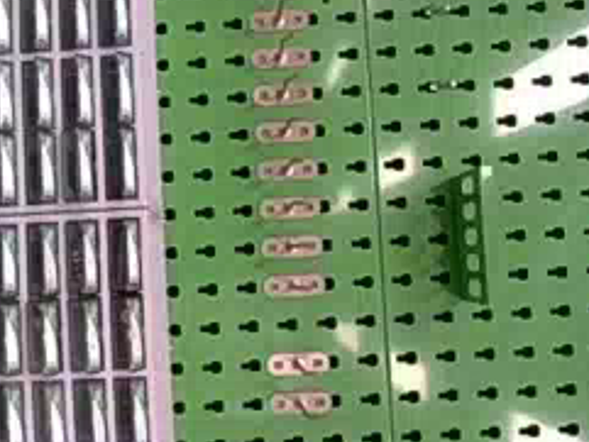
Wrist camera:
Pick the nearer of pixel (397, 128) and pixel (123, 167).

Pixel (123, 167)

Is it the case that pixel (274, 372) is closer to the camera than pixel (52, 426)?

No

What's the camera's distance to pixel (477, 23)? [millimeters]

Around 688 mm

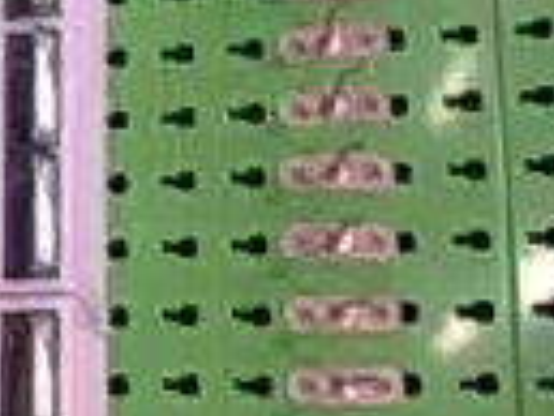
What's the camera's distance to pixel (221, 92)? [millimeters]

Around 708 mm

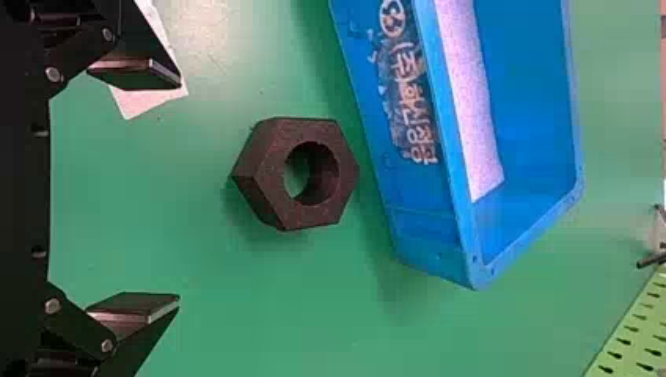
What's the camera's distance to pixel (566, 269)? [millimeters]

Around 638 mm

